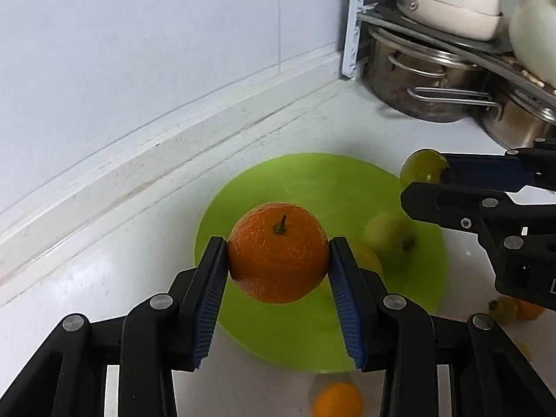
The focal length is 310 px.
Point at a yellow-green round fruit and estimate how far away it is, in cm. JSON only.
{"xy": [425, 166], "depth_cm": 14.0}
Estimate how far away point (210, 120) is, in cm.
34.7
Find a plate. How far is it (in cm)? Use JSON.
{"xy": [345, 191], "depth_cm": 30.7}
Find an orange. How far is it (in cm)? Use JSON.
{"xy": [279, 254], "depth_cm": 10.1}
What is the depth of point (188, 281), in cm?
9.0
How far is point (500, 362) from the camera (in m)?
0.048
